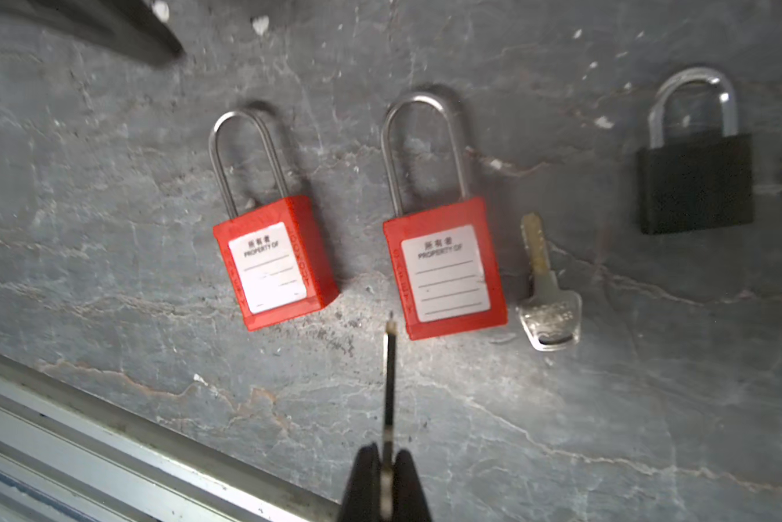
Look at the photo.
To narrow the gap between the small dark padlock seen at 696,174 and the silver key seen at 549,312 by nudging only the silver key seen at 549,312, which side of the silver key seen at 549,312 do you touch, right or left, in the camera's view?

Left

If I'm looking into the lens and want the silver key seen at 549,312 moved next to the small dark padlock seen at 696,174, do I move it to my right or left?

Left

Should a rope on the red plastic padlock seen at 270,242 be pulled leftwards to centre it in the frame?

No

